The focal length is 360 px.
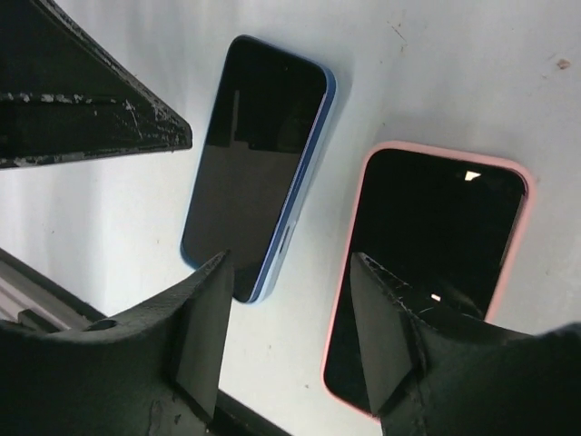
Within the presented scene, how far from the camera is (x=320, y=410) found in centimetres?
22.8

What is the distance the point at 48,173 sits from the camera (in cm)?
34.3

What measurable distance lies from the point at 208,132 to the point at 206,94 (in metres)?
0.032

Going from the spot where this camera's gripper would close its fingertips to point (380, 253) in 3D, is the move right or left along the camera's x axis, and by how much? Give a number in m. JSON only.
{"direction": "right", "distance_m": 0.045}

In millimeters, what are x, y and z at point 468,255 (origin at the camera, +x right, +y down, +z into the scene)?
(79, 16, 160)

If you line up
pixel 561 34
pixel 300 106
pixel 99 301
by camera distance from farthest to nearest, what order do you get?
pixel 99 301 > pixel 300 106 > pixel 561 34

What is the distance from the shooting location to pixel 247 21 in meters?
0.210

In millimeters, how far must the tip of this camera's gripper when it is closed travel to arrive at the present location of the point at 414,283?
67

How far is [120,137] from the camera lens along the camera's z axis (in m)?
0.154

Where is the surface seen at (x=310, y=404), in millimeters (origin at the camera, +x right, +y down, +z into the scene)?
(11, 121, 232)

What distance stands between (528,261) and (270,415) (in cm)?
19.6

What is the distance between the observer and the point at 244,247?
22.1 centimetres

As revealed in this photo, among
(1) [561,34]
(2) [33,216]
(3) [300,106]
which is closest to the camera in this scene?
(1) [561,34]

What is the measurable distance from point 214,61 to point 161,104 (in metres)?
0.080

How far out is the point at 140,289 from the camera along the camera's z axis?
300 millimetres

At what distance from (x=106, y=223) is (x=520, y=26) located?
1.041 ft

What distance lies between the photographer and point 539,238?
155 mm

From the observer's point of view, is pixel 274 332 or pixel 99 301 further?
pixel 99 301

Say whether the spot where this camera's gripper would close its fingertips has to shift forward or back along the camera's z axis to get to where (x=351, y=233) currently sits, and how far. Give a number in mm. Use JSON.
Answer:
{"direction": "forward", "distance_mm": 37}

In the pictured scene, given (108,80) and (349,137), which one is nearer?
(108,80)

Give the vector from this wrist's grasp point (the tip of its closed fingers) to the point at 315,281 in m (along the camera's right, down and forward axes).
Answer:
(0.014, 0.020, 0.065)

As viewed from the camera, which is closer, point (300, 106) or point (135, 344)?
point (135, 344)

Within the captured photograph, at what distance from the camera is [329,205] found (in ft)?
0.663

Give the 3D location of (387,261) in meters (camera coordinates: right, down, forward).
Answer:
(0.047, 0.020, 0.179)

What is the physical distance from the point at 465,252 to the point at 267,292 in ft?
0.396

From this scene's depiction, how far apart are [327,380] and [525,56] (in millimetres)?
191

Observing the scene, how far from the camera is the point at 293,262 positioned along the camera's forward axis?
0.220m
